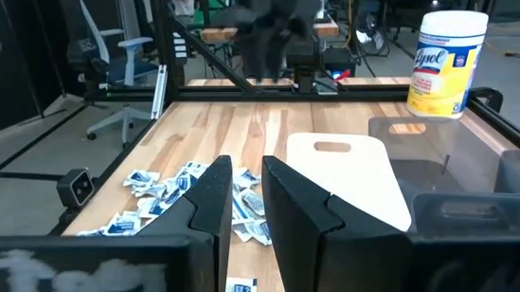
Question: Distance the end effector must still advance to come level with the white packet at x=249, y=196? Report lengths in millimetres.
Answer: around 304 mm

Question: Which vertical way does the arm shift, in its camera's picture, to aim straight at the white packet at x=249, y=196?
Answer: down

